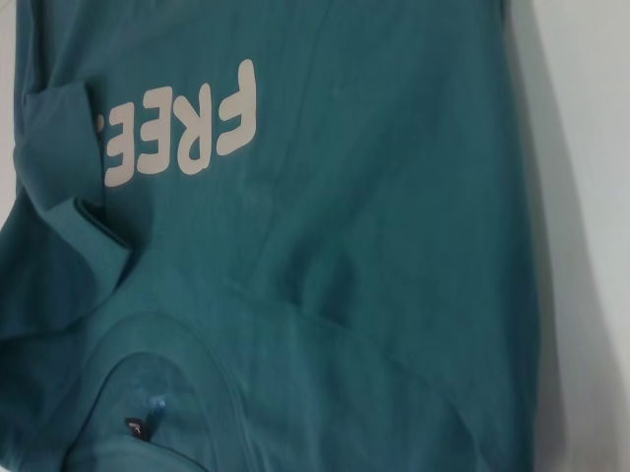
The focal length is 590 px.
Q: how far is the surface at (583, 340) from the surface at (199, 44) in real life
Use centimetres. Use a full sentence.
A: The distance of the surface at (199, 44) from the surface at (583, 340) is about 25.9cm.
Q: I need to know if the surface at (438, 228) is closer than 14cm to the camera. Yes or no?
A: No
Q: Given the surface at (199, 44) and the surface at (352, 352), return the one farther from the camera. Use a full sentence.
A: Out of the surface at (199, 44) and the surface at (352, 352), the one further from the camera is the surface at (199, 44).
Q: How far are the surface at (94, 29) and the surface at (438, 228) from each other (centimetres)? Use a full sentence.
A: The segment joining the surface at (94, 29) and the surface at (438, 228) has a length of 32.1cm.
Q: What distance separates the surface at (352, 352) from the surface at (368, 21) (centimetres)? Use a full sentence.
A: The distance of the surface at (352, 352) from the surface at (368, 21) is about 14.5cm.
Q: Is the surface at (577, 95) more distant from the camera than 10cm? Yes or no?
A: Yes
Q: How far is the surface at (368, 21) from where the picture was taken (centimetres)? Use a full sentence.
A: The surface at (368, 21) is at a depth of 26.5cm.
